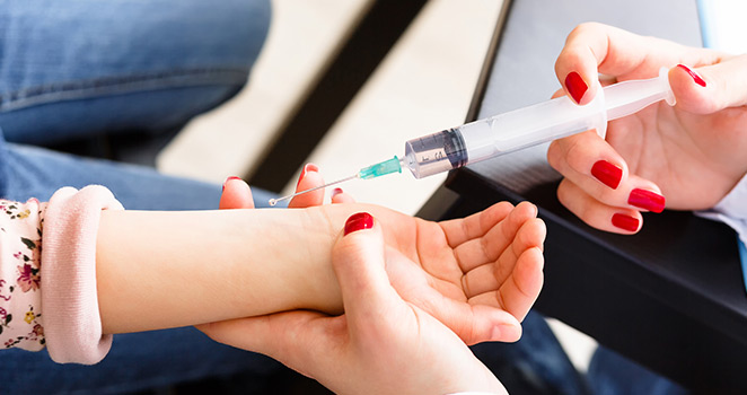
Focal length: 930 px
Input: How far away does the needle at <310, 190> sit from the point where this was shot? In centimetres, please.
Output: ~38.0 centimetres
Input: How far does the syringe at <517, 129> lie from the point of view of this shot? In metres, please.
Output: ~0.364 metres
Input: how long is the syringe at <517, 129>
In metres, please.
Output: ~0.162 metres
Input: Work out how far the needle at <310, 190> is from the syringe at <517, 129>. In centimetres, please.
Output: ~8.6 centimetres
